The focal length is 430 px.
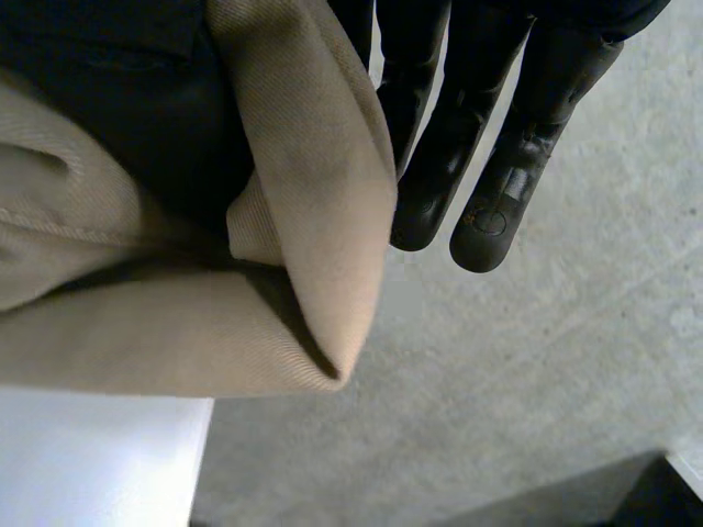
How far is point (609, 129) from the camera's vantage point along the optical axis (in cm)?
52.8

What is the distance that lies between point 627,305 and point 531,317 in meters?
0.16

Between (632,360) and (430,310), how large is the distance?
389 mm

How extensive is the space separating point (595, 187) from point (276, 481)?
73.3 centimetres

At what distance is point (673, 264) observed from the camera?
2.098 feet

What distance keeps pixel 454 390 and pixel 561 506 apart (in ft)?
1.59

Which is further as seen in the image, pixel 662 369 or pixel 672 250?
pixel 662 369

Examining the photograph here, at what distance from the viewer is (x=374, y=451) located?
2.596 ft

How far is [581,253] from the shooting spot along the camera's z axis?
0.61 metres

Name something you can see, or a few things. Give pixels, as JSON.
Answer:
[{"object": "shorts", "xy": [166, 329]}]

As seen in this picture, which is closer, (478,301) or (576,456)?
(478,301)

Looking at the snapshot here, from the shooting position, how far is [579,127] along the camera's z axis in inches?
20.60

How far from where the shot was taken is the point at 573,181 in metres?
0.56

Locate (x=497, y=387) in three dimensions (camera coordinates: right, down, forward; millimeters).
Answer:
(255, 217, 735)

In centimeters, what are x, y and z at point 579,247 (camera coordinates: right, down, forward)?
(32.9, -1.8, 61.1)

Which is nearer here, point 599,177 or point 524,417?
point 599,177

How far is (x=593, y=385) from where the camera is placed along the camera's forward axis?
756 mm

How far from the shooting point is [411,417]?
0.75m
